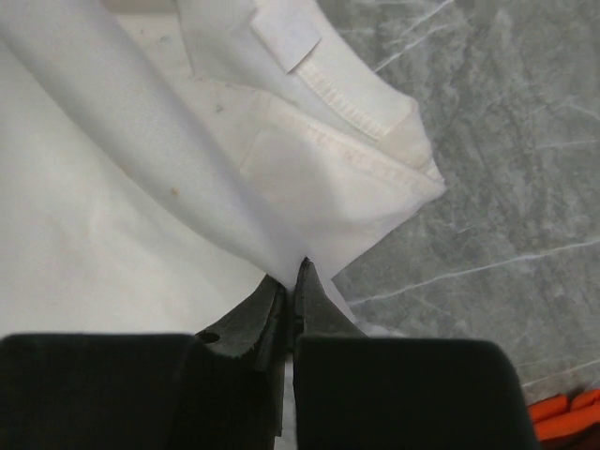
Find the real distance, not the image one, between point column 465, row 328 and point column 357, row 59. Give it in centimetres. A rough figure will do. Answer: 20
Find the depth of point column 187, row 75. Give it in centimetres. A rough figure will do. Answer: 19
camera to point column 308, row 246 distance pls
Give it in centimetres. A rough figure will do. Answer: 22
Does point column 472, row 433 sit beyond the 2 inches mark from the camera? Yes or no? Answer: No.
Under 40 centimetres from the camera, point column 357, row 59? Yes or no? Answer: Yes.
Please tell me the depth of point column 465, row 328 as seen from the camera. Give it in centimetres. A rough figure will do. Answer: 27
